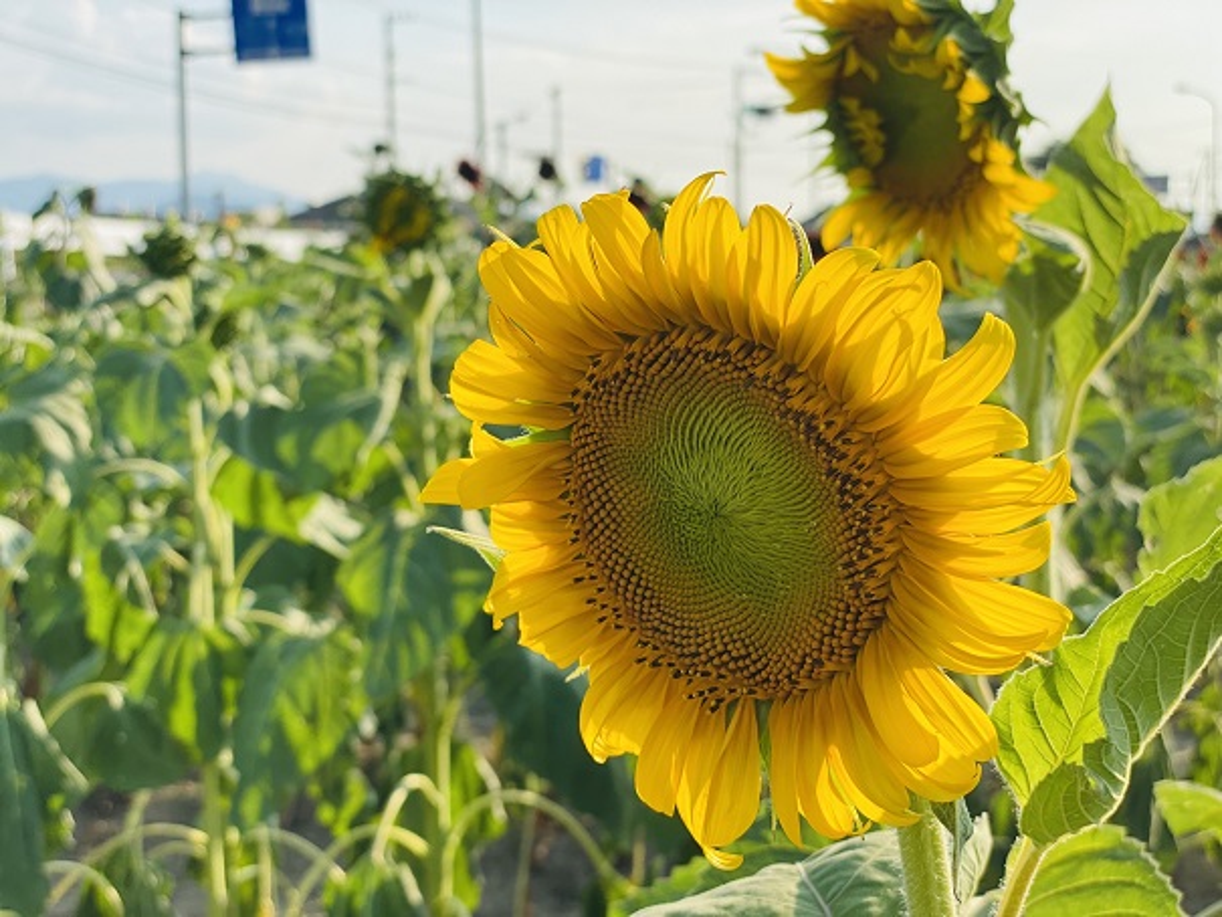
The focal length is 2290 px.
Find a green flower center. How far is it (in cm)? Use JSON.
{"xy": [728, 516], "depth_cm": 69.3}
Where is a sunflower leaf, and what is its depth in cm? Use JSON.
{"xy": [1111, 251], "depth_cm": 87.8}
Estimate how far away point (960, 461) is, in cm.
64.6
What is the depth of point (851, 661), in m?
0.691
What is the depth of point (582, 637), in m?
0.728
